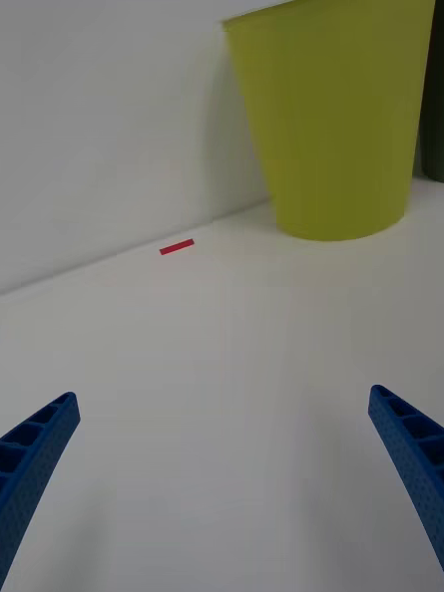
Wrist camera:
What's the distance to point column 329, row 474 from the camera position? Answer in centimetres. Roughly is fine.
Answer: 22 cm
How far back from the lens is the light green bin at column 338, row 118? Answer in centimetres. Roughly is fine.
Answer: 35 cm
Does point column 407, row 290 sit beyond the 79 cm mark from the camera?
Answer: no
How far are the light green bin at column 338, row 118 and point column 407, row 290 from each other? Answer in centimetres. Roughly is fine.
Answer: 17 cm
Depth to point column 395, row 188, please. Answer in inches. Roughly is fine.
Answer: 16 in
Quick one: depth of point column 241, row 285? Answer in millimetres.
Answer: 403 mm
